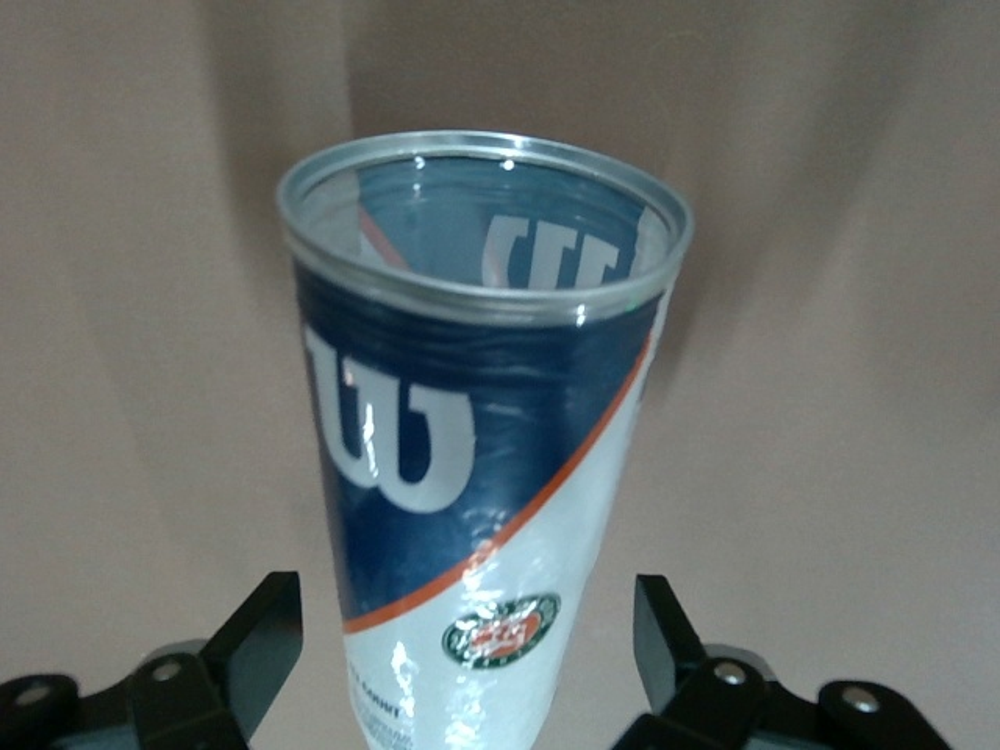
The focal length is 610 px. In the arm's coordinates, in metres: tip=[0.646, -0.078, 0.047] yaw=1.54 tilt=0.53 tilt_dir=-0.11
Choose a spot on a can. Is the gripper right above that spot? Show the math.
Can: pixel (485, 274)
Where the gripper would land: (466, 610)
Offset right in the image ≈ 0.006 m
Offset up in the image ≈ 0.085 m
Image right, in the arm's axes = (cos(yaw), sin(yaw)) = (cos(1.54), sin(1.54)) = (0.031, 1.000)
Image up, in the arm's axes = (-sin(yaw), cos(yaw)) = (-1.000, 0.031)
Move = offset right · image right + offset up · image up = 0.006 · (0.031, 1.000) + 0.085 · (-1.000, 0.031) = (-0.085, 0.009) m
Target = tip + move = (0.646, -0.078) + (-0.085, 0.009) = (0.561, -0.069) m
Length of the move = √((-0.085)² + 0.009²) = 0.085 m
Lined up (within 0.02 m)? 0.085 ≥ 0.02, so no
